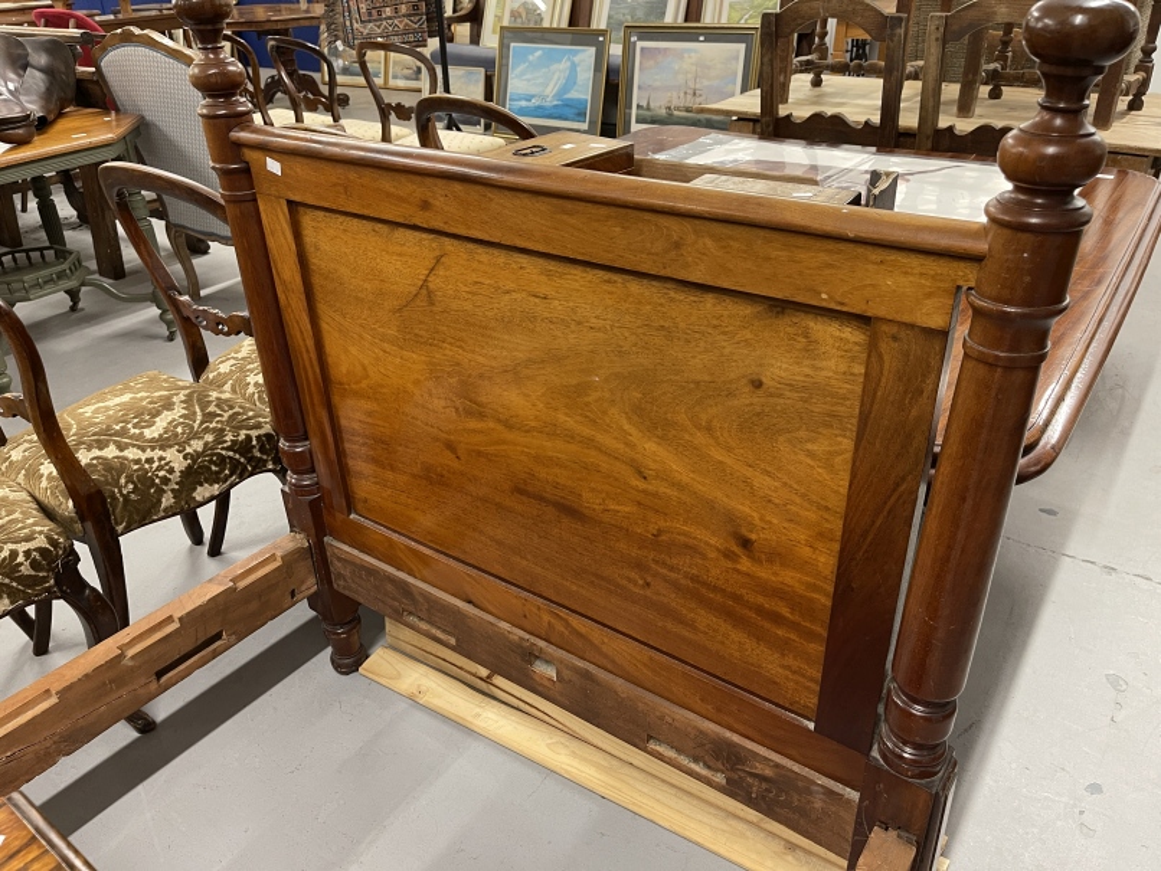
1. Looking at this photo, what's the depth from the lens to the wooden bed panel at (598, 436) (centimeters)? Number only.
222.5
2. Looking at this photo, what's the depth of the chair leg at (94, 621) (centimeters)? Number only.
262.1
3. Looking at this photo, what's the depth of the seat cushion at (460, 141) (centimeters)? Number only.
493.8
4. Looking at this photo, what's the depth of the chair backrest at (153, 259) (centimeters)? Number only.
292.2
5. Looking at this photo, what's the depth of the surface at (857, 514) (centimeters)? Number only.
205.2
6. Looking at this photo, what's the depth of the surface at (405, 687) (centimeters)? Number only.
280.7
